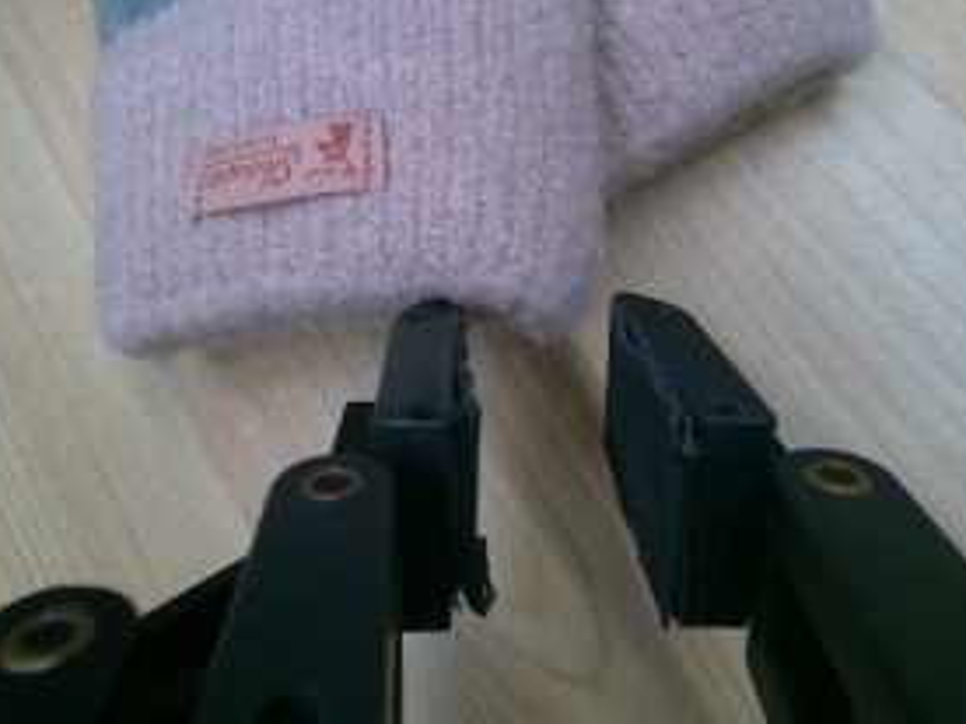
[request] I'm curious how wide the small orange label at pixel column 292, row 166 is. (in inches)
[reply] around 0.5in
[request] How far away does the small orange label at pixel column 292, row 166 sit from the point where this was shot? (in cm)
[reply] around 11.1cm
